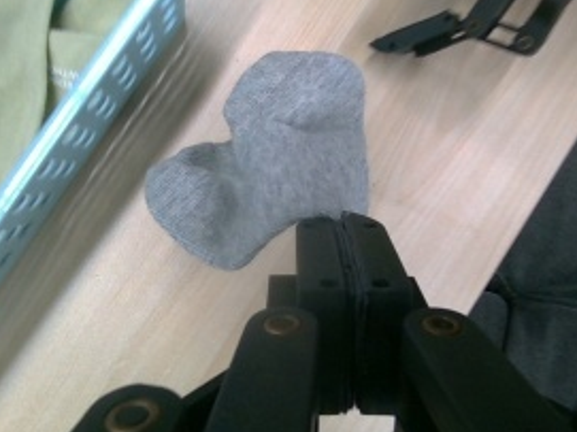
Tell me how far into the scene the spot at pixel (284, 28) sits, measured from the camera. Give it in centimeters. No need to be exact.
Approximately 23 cm.

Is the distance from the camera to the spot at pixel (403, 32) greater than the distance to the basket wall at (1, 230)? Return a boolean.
True

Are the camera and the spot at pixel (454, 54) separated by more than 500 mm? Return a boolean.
False

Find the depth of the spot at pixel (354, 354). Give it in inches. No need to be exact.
Approximately 3 in.

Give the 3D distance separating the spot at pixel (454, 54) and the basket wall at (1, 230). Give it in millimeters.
Approximately 223 mm.

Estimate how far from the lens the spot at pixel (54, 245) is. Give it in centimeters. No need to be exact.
Approximately 21 cm.

